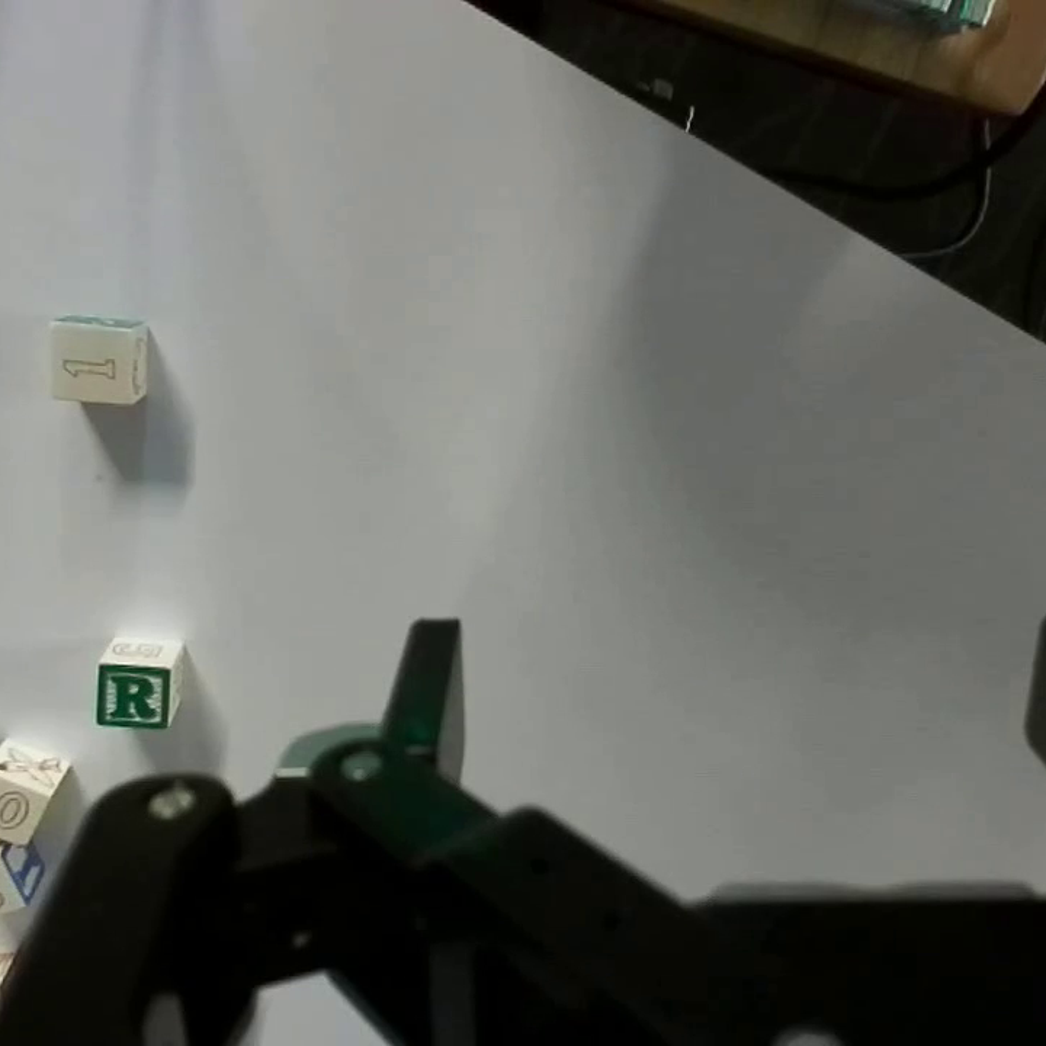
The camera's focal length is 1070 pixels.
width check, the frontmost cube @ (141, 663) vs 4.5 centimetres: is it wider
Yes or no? No
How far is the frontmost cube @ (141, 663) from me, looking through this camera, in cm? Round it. 46 centimetres
